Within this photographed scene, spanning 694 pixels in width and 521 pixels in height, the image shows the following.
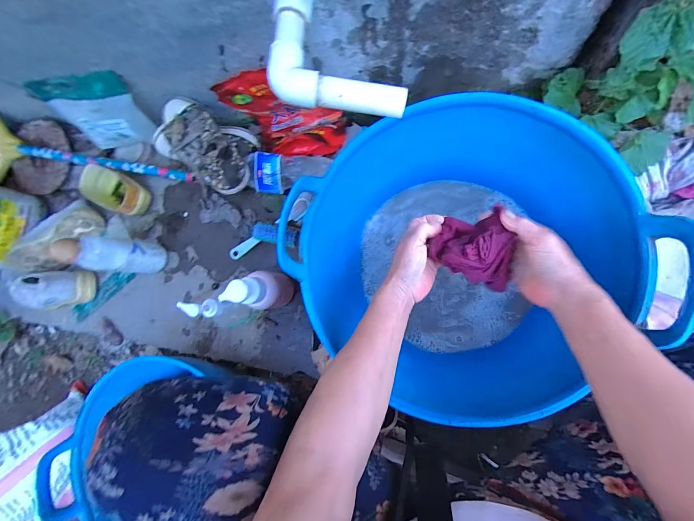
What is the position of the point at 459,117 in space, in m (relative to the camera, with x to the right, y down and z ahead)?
(0.151, -0.192, 0.400)

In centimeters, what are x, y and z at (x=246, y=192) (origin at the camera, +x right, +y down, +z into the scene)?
(-22.1, -14.9, 65.3)

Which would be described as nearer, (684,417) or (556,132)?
(684,417)

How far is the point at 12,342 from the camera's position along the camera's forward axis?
2.792 ft

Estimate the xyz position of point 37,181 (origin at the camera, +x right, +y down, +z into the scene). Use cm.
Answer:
(-79.5, -20.3, 76.6)

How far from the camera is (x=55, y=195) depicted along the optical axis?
0.790 metres

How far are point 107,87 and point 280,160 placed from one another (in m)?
0.369

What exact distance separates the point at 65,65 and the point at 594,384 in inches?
35.63

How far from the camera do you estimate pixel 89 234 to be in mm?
725

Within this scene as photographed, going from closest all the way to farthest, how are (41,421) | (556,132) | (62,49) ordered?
(556,132), (62,49), (41,421)

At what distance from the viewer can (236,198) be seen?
649 millimetres

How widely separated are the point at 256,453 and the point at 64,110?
83.0 cm

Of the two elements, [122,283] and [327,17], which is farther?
[122,283]

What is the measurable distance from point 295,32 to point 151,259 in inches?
22.08

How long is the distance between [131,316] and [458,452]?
2.508ft

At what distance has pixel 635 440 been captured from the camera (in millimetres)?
232

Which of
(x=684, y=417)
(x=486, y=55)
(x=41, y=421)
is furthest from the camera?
(x=41, y=421)

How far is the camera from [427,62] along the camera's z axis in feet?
1.457

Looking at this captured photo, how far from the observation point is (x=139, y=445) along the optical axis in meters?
0.233

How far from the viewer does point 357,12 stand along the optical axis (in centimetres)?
37.5

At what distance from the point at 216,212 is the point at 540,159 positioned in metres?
0.604

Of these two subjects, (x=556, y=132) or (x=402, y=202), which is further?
(x=402, y=202)

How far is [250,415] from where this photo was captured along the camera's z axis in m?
0.275
